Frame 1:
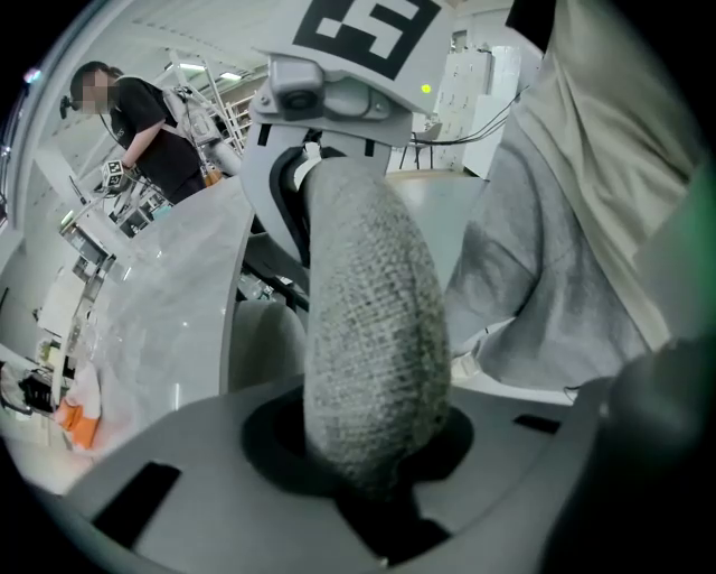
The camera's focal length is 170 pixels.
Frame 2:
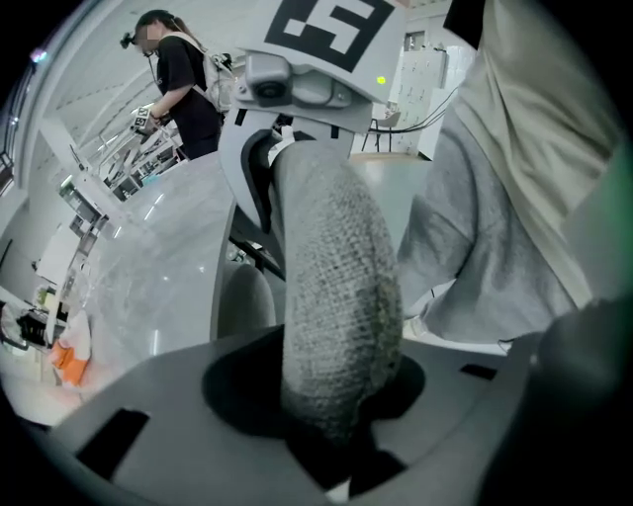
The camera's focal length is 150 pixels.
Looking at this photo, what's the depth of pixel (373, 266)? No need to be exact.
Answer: Somewhere near 0.1 m.
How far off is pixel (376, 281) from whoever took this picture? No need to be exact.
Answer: Around 0.1 m.
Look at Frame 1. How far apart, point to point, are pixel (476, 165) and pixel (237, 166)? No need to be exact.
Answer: About 2.9 m apart.
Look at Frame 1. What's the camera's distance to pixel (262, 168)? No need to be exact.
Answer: The camera is 0.1 m from pixel (262, 168).
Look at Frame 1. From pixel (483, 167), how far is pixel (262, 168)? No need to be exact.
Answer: Roughly 2.6 m.
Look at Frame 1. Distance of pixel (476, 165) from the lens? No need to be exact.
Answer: Somewhere near 1.6 m.
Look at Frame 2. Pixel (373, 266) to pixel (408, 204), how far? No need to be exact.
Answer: 1.4 m
